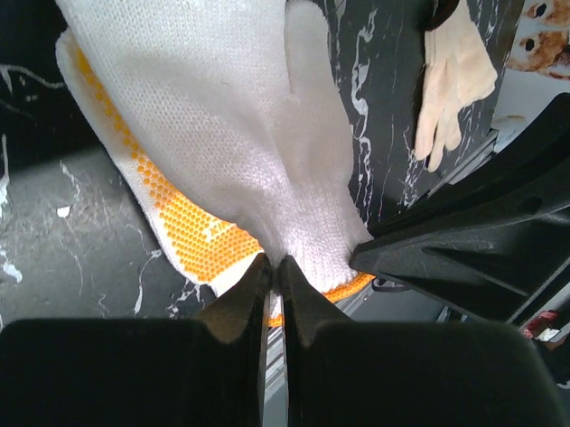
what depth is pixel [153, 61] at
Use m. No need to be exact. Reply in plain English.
The camera is separated from pixel [153, 61] by 0.13 metres.

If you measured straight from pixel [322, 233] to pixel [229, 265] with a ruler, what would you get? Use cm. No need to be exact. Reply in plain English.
Measured in 3D, the distance from pixel [322, 233] to pixel [229, 265] is 9 centimetres.

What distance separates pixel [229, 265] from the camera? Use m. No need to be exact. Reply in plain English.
From the viewpoint of this photo, pixel [229, 265] is 0.23 metres away.

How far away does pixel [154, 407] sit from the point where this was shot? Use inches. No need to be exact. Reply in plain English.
The z-distance from the camera to pixel [154, 407] is 1 inch.

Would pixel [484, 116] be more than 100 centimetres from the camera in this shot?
no

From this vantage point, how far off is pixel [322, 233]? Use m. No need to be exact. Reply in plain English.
The camera sees pixel [322, 233] at a depth of 0.17 metres.

